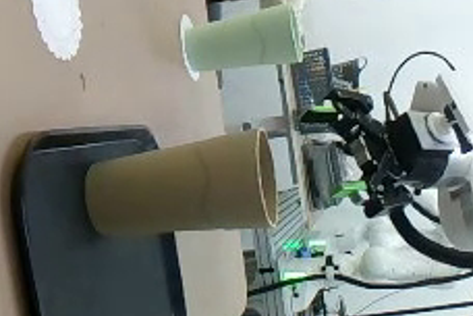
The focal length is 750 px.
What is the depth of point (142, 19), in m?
0.891
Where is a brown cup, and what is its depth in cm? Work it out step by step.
Position in the image: (210, 181)
Opposite edges: (173, 147), (187, 229)
Apparent size = √((187 - 173)² + (229 - 147)²) = 83 px
Actual size ≈ 6.9 cm
Distance from the camera = focal length · actual size / apparent size = 750 · 6.9 / 83 = 62.3 cm
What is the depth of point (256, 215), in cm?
61.1
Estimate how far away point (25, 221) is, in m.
0.517
